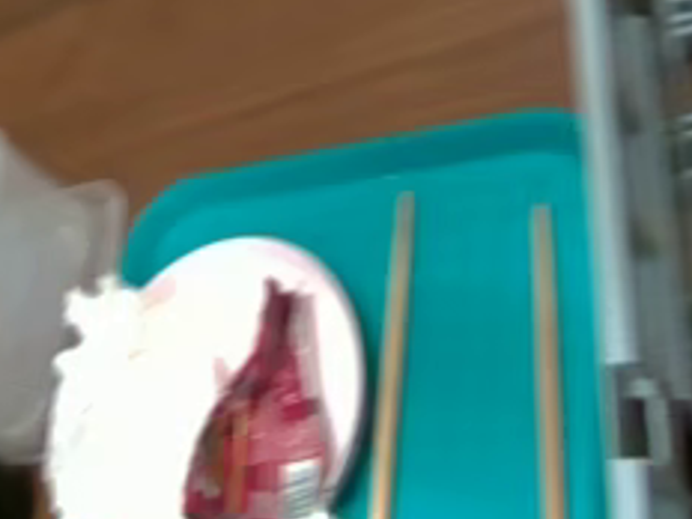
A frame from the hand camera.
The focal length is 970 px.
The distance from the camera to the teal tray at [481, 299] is 45.4cm.
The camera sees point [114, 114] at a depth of 67.7cm.
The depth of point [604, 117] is 34.2cm.
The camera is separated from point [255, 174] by 54.9cm.
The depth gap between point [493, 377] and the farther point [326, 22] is 15.9cm.
